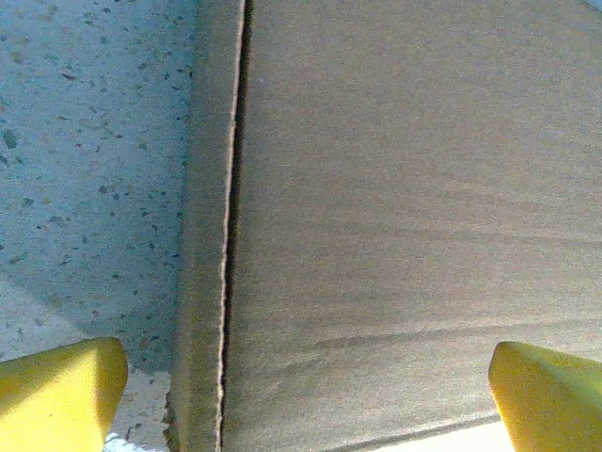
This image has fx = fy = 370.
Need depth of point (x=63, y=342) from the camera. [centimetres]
Somewhere near 12.0 centimetres.

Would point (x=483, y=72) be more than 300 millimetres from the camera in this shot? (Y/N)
N

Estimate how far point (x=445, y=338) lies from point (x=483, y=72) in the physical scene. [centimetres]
I get 14.8 centimetres.

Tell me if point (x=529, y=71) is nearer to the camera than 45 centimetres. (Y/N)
Y

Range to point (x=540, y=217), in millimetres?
Looks like 226 millimetres.

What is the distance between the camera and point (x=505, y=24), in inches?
8.1 inches, roughly.

